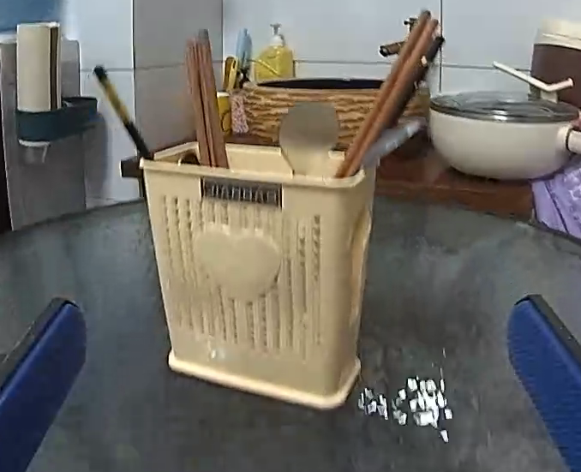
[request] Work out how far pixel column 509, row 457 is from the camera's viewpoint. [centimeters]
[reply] 28 cm.
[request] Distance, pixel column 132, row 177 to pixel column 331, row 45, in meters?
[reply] 0.60 m.
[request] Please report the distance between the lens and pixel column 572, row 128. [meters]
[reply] 0.77 m.
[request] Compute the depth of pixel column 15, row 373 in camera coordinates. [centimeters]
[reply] 9 cm.
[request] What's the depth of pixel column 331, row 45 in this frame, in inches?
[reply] 50 in.
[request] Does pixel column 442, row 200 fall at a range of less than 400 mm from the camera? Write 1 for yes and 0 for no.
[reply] 0
